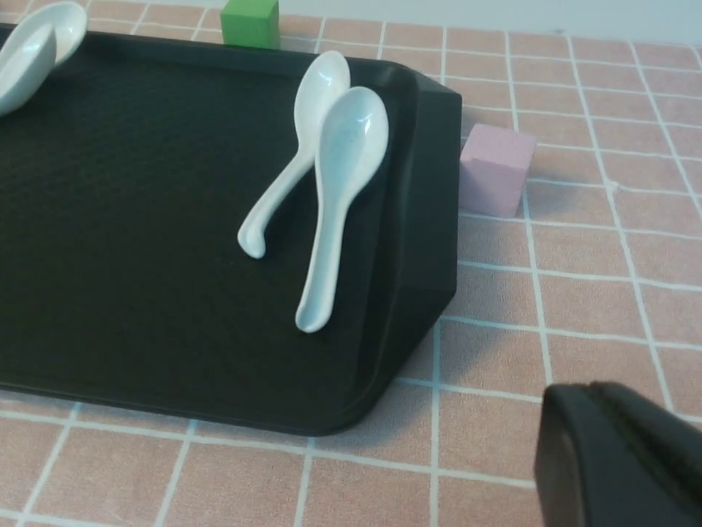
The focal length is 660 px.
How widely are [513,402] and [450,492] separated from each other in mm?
168

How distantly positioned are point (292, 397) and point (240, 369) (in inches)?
1.10

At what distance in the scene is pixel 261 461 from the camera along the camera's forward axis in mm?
270

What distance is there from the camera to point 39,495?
25.1 cm

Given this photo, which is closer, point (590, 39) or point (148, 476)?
point (148, 476)

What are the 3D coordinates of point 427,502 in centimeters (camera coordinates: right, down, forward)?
(3.0, 9.4, 26.3)

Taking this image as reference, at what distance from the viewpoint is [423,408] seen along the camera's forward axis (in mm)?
295

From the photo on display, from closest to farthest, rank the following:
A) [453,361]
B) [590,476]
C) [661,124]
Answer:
[590,476] < [453,361] < [661,124]

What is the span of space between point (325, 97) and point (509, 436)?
34.8cm

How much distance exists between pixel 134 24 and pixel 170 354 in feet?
1.220

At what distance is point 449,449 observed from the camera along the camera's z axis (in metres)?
0.281

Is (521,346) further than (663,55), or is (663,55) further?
(663,55)

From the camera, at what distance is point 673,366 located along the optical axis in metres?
0.326

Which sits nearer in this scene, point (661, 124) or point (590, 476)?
point (590, 476)

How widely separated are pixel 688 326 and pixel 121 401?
276mm

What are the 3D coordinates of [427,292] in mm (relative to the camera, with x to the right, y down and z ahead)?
(35, 13, 304)

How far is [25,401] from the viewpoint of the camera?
0.926 ft

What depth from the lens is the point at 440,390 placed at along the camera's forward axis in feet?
0.994

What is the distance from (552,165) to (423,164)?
0.114 m

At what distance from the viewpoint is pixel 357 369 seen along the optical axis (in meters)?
0.306

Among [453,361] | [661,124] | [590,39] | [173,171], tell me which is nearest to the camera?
[453,361]

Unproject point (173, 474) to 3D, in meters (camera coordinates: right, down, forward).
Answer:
(-0.071, 0.085, 0.263)

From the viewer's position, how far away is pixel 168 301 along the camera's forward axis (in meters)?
0.326
